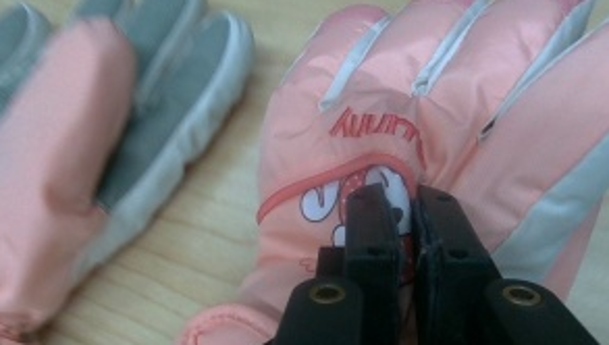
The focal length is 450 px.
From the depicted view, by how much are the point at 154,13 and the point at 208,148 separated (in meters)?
0.058

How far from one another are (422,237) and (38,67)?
0.139 meters

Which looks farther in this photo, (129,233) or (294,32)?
(294,32)

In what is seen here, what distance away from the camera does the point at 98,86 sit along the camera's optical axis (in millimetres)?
154

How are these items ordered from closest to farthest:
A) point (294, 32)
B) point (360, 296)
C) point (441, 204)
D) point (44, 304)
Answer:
point (360, 296)
point (441, 204)
point (44, 304)
point (294, 32)

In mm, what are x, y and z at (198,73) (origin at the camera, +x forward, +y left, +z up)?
(182, 40, 38)

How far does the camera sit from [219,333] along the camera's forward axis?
0.432 feet

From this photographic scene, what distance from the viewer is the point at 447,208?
9.3 cm

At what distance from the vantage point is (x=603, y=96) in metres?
0.096

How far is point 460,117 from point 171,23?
12.7 centimetres

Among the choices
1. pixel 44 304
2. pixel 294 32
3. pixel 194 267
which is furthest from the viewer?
pixel 294 32

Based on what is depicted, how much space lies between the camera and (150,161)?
0.562 ft

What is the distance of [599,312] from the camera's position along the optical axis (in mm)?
147

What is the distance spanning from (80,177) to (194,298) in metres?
0.056

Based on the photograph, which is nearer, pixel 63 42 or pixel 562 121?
pixel 562 121

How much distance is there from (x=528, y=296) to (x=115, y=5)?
204 millimetres

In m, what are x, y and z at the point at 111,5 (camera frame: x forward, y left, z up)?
(0.208, 0.082, 0.071)

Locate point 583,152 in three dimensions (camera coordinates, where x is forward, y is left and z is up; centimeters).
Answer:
(9.4, -6.2, 0.5)

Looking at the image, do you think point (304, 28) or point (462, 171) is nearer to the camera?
point (462, 171)

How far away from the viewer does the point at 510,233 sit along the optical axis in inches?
3.93

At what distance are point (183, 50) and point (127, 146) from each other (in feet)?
0.153

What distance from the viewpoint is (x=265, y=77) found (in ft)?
0.696

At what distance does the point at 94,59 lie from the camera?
0.510ft
